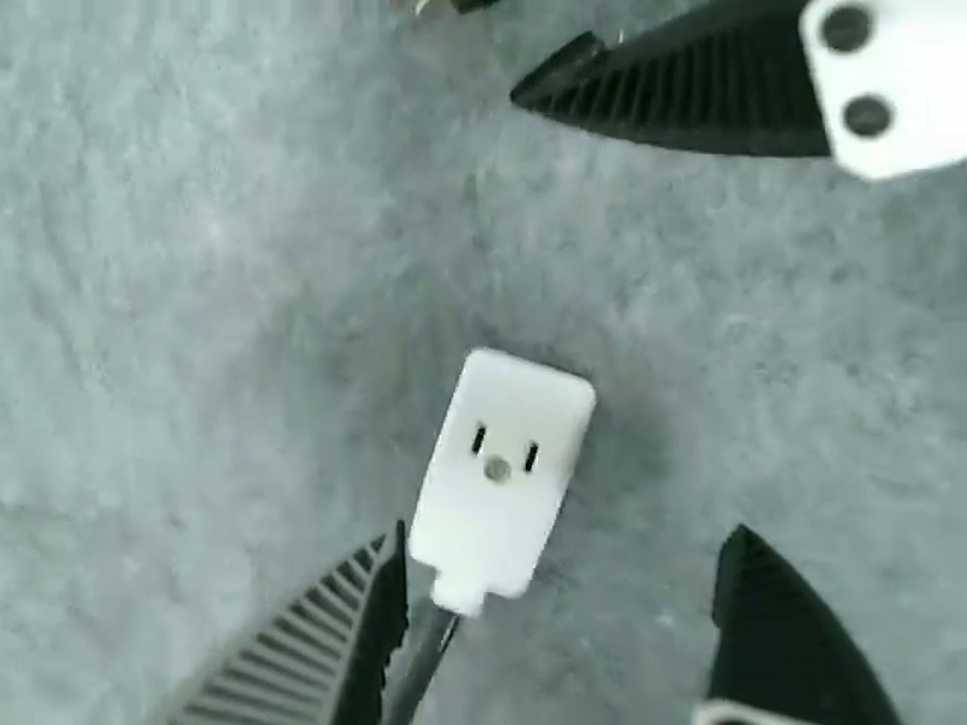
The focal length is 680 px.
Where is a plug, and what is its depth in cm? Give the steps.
Location: (519, 416)
Opposite edges: (451, 611), (537, 364)
Apparent span = √((537 − 451)² + (611 − 364)²) = 262 px
Physical span ≈ 5.9 cm
Depth = focal length × physical span ÷ apparent span = 680 × 5.9 ÷ 262 = 15.3 cm
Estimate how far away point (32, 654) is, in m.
0.201
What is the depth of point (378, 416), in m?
0.167
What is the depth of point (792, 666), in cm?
8.2
